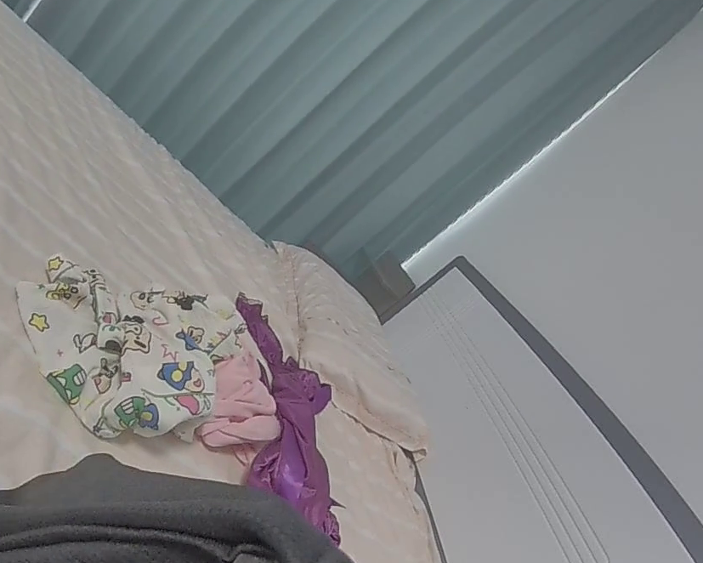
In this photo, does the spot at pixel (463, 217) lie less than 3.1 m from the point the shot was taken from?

yes

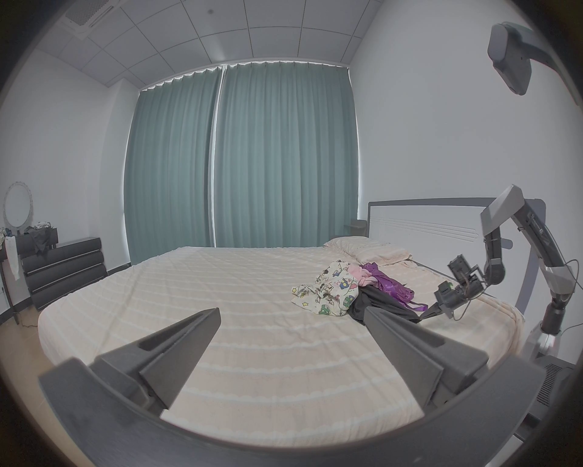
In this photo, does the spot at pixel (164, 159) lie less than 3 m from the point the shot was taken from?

yes

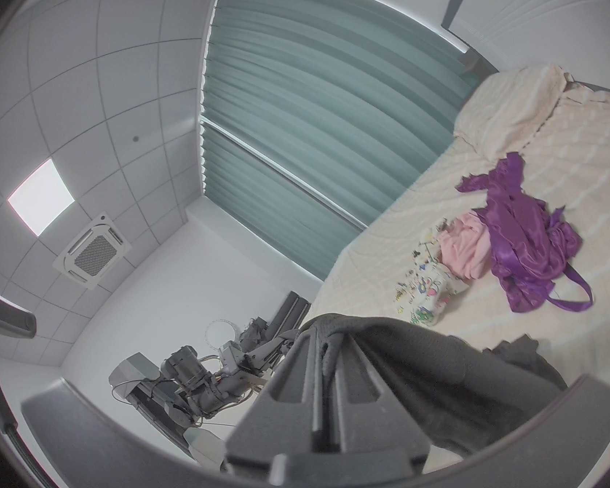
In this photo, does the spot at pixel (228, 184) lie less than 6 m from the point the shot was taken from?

yes

